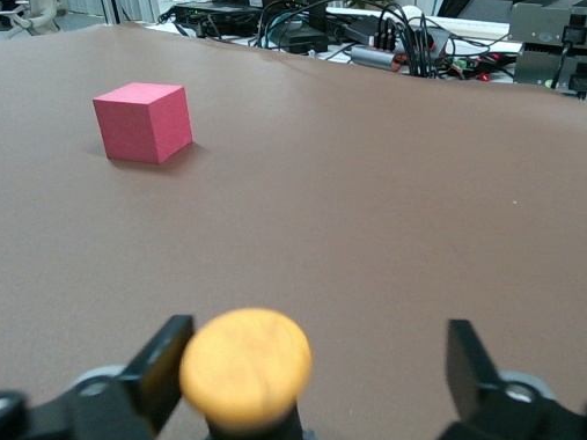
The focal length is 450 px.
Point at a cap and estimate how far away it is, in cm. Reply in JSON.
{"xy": [247, 366], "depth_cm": 12.0}
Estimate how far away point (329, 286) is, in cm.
27.1
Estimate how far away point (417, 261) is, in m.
0.29
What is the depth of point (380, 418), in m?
0.19
